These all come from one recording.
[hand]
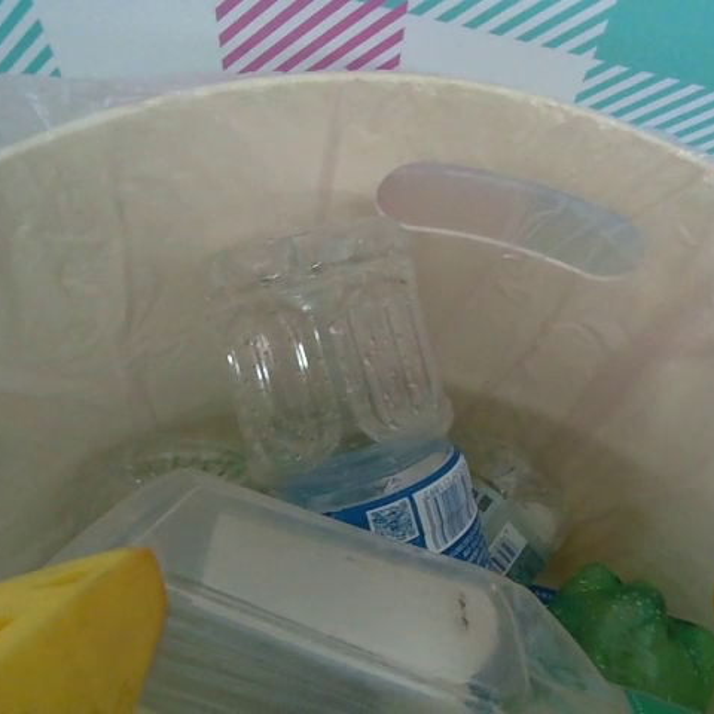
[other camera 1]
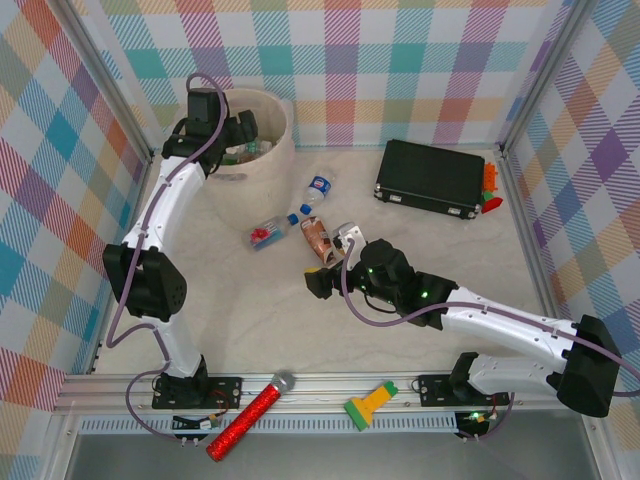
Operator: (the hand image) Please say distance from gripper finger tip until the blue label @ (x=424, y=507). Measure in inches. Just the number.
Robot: 2.6
